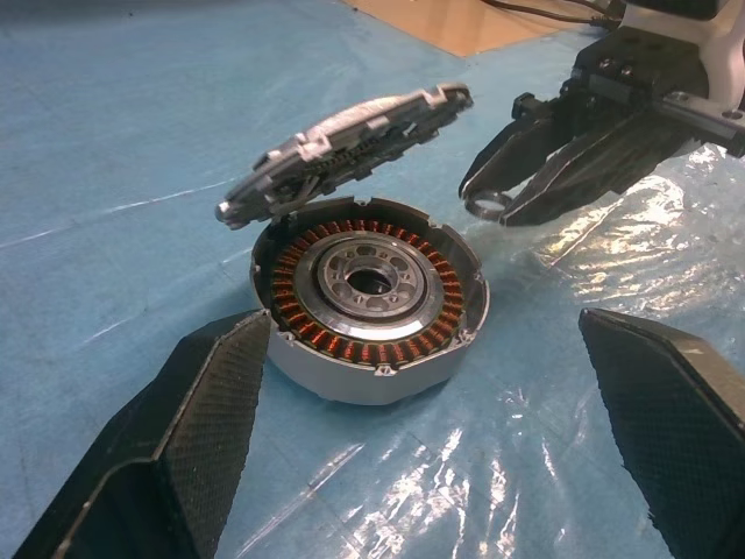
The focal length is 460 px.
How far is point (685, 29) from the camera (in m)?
0.181
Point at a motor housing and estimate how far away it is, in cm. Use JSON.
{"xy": [370, 297], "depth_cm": 17.4}
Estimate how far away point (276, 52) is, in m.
0.411
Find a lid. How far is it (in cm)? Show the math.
Pixel: (346, 150)
Opposite edges: (216, 208), (468, 90)
Size in pixels = √((468 - 216)² + (208 - 90)²) = 278 px
Physical size ≈ 8.8 cm
Depth = focal length · physical size / size in pixels = 460 · 8.8 / 278 = 14.6 cm
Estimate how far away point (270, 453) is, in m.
0.167
